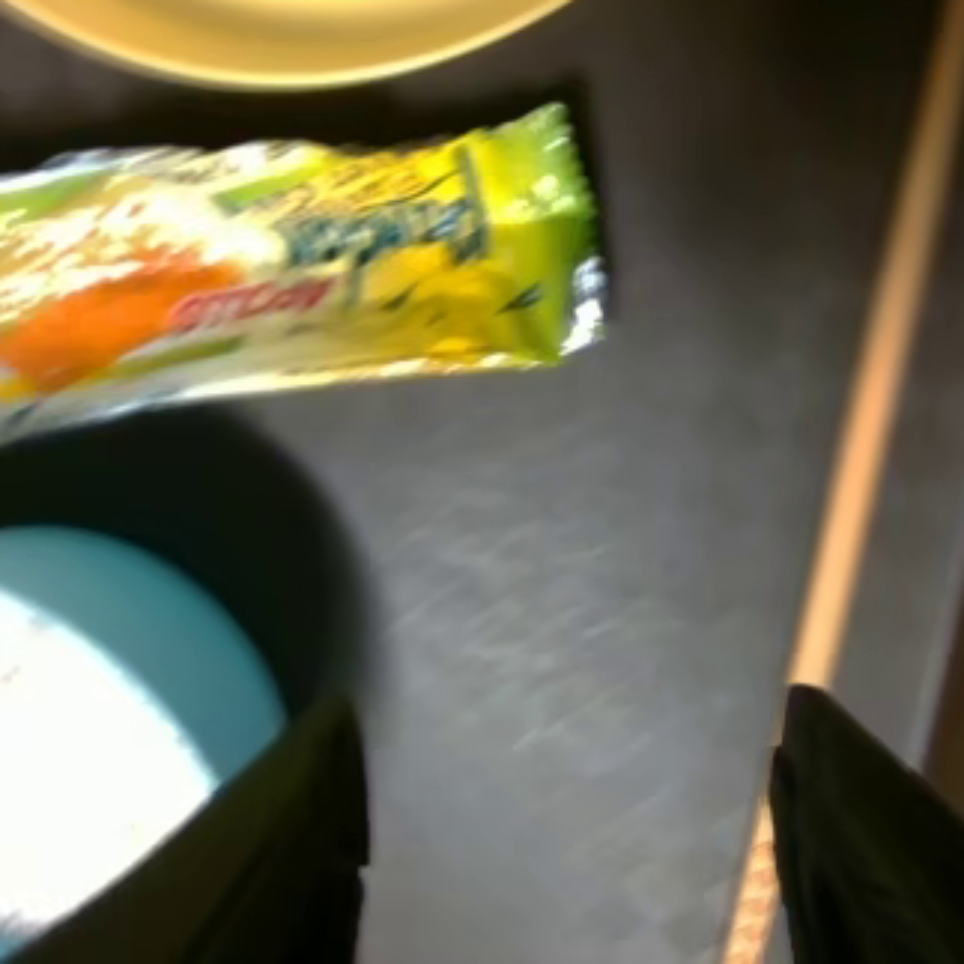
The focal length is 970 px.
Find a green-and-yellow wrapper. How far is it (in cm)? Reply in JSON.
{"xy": [114, 282], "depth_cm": 17.9}
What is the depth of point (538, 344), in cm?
16.9
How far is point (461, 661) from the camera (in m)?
0.202
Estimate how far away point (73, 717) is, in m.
0.207
